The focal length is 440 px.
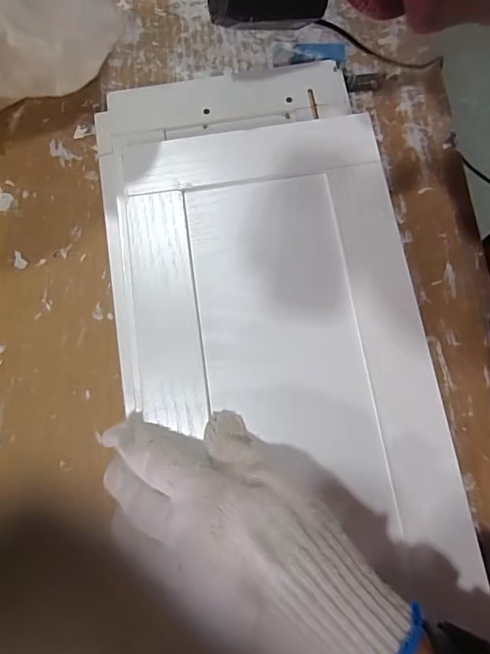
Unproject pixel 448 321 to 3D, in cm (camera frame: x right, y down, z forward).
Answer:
(15.2, -1.0, 34.9)

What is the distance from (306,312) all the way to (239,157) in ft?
0.38

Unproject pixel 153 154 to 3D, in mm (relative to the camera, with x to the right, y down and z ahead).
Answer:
(-65, -123, 291)

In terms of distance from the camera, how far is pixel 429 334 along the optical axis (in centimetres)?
34.9

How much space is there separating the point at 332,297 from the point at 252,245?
0.205 feet

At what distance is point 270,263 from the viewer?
295 mm

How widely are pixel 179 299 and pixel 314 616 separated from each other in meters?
0.18

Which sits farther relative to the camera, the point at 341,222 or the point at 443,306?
the point at 443,306

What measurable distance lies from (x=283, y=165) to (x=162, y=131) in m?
0.10

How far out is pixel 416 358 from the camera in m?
0.28

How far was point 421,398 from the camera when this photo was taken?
28.2cm

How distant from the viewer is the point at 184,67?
0.37 metres

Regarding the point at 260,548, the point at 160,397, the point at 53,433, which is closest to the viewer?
the point at 260,548

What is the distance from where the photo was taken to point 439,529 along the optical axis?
0.895 feet

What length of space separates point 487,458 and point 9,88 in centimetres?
42.6

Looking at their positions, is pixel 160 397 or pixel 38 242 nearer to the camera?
pixel 160 397

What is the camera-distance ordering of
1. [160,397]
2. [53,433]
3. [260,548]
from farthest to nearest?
1. [53,433]
2. [160,397]
3. [260,548]

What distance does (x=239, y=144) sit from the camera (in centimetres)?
29.4

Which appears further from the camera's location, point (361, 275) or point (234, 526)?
point (361, 275)

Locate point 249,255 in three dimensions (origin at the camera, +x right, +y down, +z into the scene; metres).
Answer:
(0.002, -0.052, 0.295)

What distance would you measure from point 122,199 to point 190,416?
0.15m

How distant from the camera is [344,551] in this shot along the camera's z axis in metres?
0.21

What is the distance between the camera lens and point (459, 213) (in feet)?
1.20
